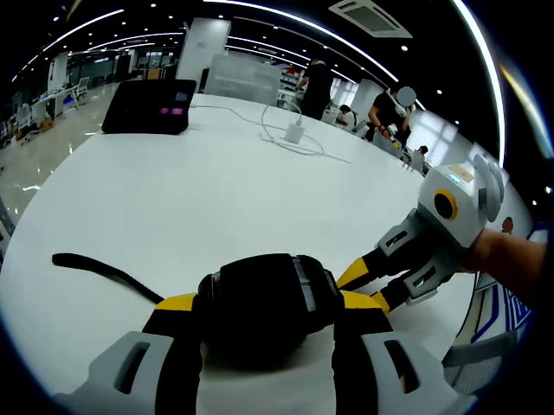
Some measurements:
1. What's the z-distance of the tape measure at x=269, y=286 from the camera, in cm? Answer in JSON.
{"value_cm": 7.7}
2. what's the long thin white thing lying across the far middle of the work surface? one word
Cable
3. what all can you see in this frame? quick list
A white table, a dark round object with a strap, a black device, a white cable, gripper fingers, a second gripper and some people in an office.
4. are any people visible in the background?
Yes, a few.
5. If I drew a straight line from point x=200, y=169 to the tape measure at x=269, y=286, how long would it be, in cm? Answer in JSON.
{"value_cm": 24.7}
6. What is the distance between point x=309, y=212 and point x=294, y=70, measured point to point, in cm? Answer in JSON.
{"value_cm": 682.2}
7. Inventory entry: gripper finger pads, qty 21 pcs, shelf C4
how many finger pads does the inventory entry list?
It lists 21 pcs of gripper finger pads.
